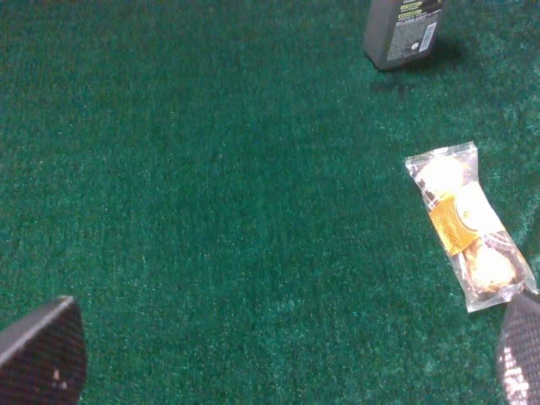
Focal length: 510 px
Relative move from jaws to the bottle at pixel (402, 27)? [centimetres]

11.8 to the right, then 3.9 up, then 40.3 forward

